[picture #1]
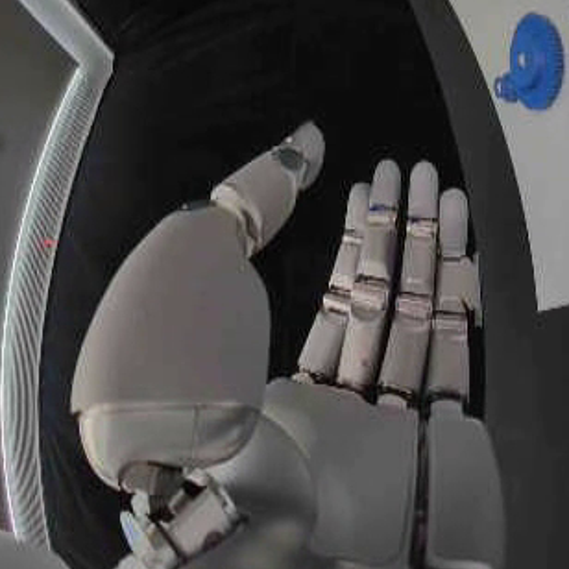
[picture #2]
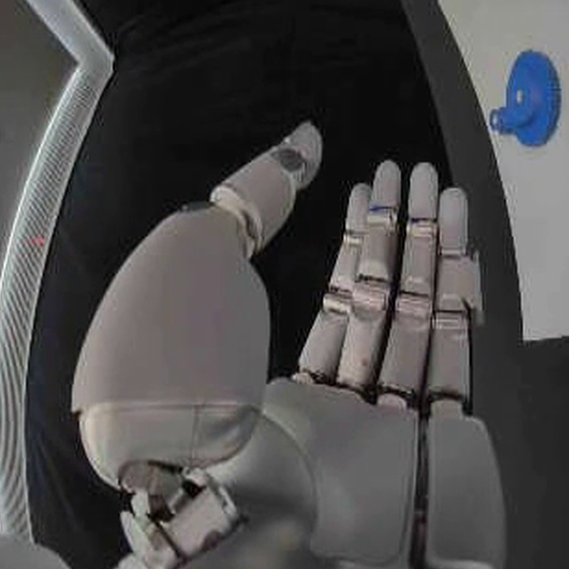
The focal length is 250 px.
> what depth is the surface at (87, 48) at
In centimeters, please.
98.9
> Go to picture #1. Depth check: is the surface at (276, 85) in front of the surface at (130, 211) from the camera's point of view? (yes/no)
yes
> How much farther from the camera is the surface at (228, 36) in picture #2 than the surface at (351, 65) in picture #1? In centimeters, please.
23.6
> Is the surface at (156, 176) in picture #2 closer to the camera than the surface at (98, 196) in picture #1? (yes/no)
yes
